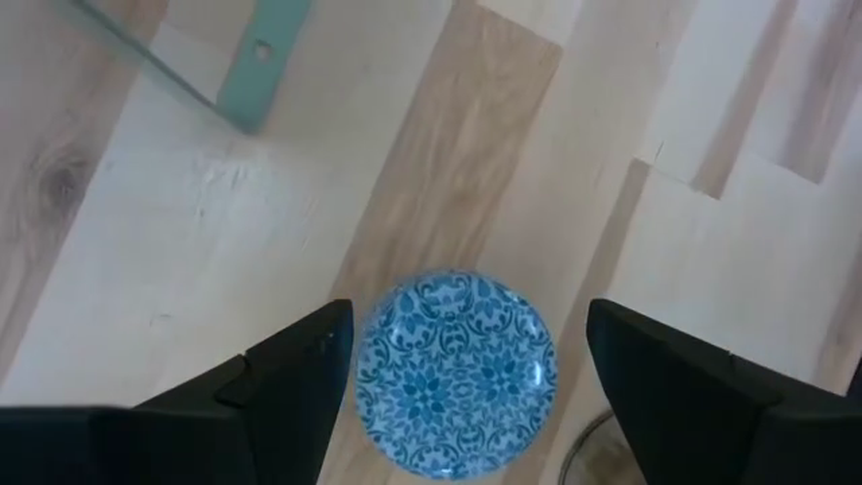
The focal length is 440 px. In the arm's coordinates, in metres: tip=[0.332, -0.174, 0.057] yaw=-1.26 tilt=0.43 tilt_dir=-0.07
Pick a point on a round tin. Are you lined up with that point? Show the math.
Round tin: pixel (457, 375)
Spot straight below the gripper: (454, 313)
Error right in the image ≈ 0.000 m
Error up in the image ≈ -0.019 m
Image right, in the arm's axes = (cos(yaw), sin(yaw)) = (cos(-1.26), sin(-1.26)) = (0.306, -0.952)
Image up, in the arm's axes = (-sin(yaw), cos(yaw)) = (0.952, 0.306)
Move = error right × image right + error up × image up = 0.000 × (0.306, -0.952) + (-0.019) × (0.952, 0.306) = (-0.018, -0.006) m
Goal = tip + move = (0.332, -0.174) + (-0.018, -0.006) = (0.314, -0.180) m
Distance to move = √((-0.018)² + (-0.006)²) = 0.019 m
Lined up (within 0.02 m)? 0.019 < 0.02, so yes
